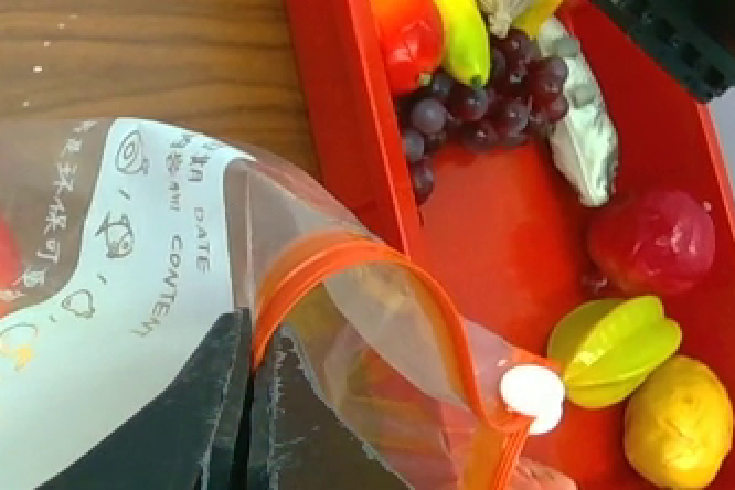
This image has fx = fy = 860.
width of the food near <652, 239> in scene: 7.4 cm.
Euclidean distance the yellow fruit near <680, 409> to the food near <652, 239>: 10.4 cm.
